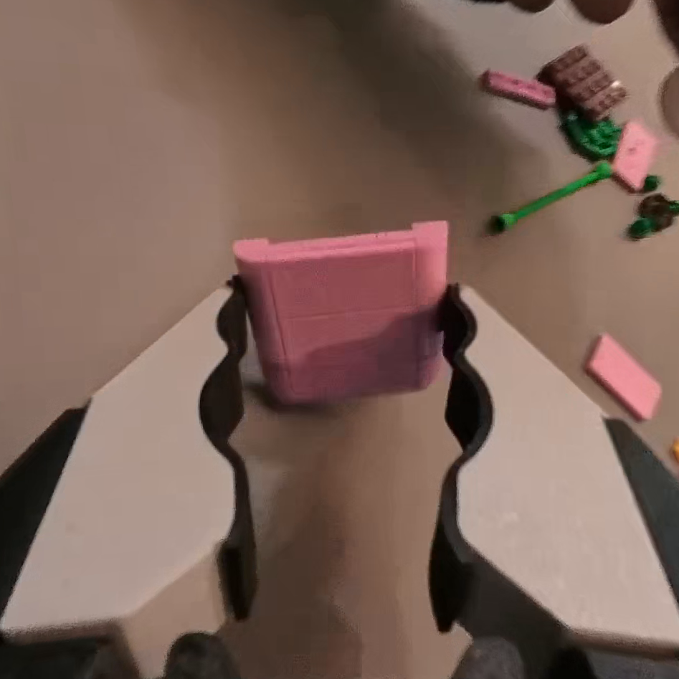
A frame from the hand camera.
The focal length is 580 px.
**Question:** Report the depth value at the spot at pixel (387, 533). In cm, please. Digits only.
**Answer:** 16.2

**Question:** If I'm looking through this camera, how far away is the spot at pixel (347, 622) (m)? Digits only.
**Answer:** 0.152

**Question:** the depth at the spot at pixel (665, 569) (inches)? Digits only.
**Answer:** 2.7

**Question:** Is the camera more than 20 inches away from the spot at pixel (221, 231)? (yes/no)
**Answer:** No

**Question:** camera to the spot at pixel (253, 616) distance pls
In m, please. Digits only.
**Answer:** 0.143

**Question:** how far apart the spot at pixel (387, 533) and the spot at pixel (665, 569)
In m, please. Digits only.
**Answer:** 0.102

